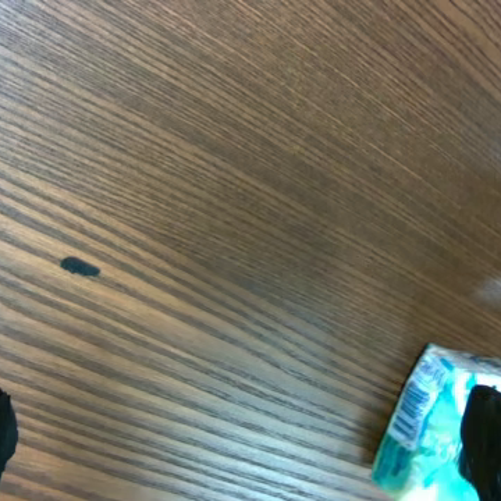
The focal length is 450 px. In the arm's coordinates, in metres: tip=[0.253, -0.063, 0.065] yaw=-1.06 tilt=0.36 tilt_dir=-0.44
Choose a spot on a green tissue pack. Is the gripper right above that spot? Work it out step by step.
Green tissue pack: pixel (415, 472)
Where the gripper would land: (173, 291)
Error right in the picture ≈ 0.098 m
Error up in the picture ≈ -0.083 m
Picture right, in the arm's axes = (cos(yaw), sin(yaw)) = (cos(-1.06), sin(-1.06)) = (0.489, -0.872)
Picture up, in the arm's axes = (-sin(yaw), cos(yaw)) = (0.872, 0.489)
Move = error right × picture right + error up × picture up = 0.098 × (0.489, -0.872) + (-0.083) × (0.872, 0.489) = (-0.024, -0.126) m
Target = tip + move = (0.253, -0.063) + (-0.024, -0.126) = (0.229, -0.189) m
Length of the move = √((-0.024)² + (-0.126)²) = 0.128 m
Lined up (within 0.02 m)? 0.128 ≥ 0.02, so no
